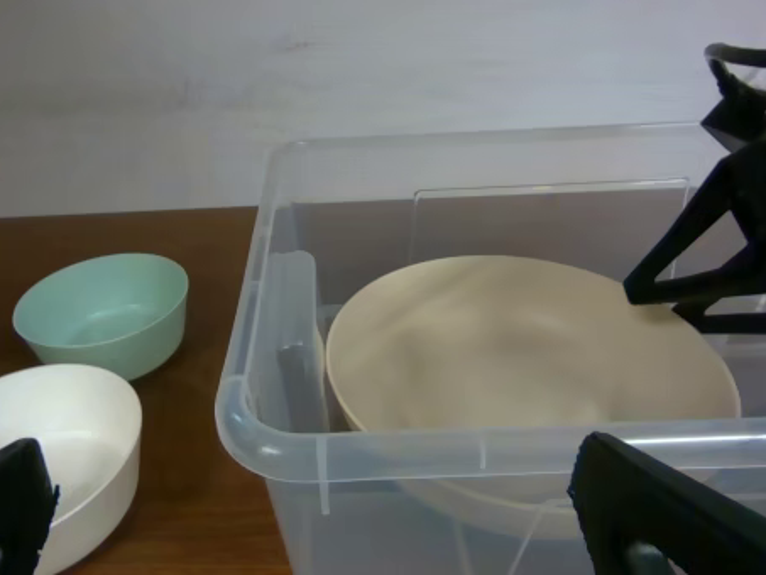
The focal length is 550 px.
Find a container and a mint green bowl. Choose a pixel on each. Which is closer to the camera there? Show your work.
Container: at (377, 203), depth ≈ 37.5 cm
Mint green bowl: at (100, 315), depth ≈ 43.1 cm
Compare the depths: 37.5 < 43.1
Closer: container
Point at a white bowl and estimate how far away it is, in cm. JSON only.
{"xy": [66, 405], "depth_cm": 31.5}
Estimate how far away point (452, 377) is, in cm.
34.5
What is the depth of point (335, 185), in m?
0.365
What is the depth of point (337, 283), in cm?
40.7
